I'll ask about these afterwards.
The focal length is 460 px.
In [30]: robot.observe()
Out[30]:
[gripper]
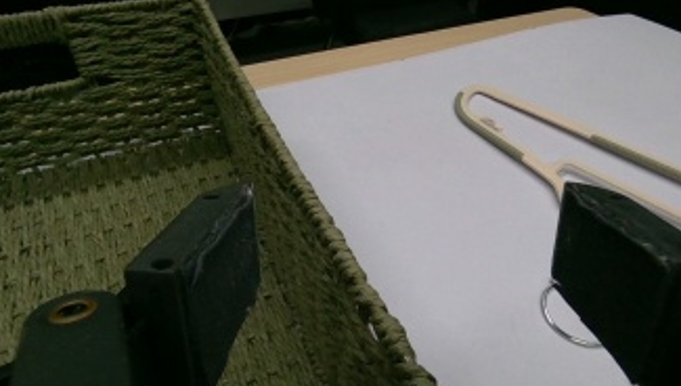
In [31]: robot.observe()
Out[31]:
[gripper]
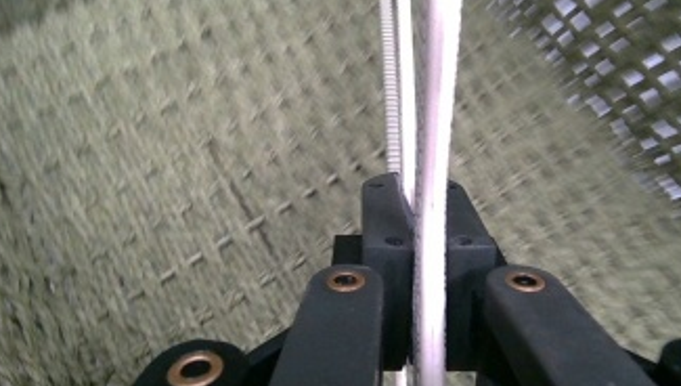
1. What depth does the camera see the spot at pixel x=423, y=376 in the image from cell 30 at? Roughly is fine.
112 mm
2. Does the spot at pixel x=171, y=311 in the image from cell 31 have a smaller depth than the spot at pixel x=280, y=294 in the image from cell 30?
yes
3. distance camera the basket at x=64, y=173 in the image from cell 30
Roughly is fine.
371 mm
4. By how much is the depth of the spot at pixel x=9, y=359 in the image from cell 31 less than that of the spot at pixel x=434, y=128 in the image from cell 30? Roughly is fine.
269 mm
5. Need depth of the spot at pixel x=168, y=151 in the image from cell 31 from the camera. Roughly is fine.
214 mm
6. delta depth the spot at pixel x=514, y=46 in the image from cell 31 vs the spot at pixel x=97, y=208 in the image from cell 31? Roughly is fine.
32 mm
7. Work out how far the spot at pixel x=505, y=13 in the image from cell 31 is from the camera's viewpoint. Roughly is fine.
243 mm
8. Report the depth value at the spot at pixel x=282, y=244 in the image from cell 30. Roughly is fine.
238 mm
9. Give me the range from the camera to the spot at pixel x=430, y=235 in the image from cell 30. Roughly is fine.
315 mm
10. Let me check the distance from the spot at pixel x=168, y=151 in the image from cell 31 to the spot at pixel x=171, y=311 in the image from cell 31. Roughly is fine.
72 mm
